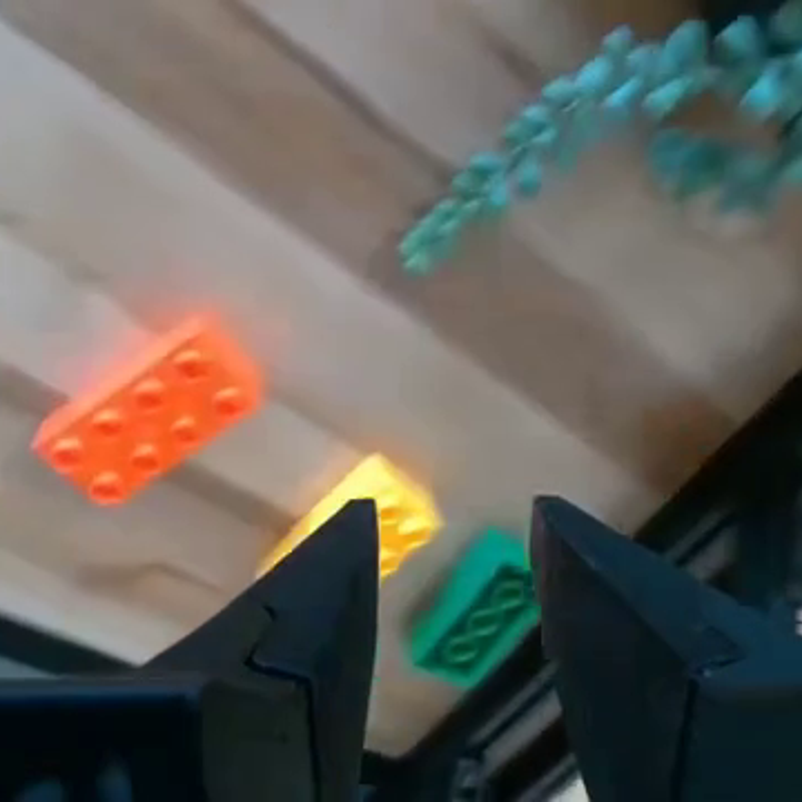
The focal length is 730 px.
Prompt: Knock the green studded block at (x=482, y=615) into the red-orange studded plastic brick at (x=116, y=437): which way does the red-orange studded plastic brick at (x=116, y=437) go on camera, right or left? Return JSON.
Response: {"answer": "left"}

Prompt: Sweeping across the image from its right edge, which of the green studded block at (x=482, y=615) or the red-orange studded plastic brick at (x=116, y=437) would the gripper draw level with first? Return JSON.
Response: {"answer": "the green studded block"}

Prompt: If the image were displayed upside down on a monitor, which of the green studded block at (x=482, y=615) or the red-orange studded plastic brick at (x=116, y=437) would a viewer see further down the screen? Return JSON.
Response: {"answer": "the red-orange studded plastic brick"}

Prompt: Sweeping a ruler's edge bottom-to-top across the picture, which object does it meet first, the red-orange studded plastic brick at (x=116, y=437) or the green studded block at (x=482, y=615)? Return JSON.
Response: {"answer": "the green studded block"}

